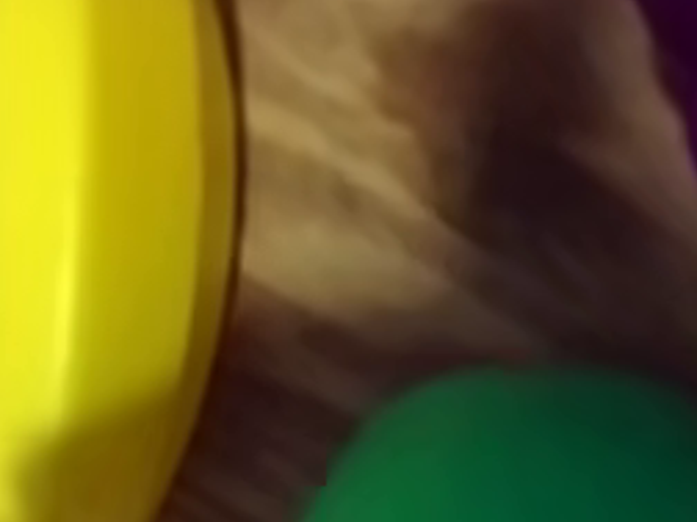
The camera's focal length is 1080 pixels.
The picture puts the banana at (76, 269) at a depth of 116 mm.
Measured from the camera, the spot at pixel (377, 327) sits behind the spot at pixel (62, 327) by 24 mm.
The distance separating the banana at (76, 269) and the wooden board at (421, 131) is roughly 46 mm.
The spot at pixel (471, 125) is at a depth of 131 mm.
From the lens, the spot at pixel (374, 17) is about 132 mm away.
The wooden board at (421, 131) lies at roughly 134 mm from the camera.
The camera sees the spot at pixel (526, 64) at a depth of 127 mm.
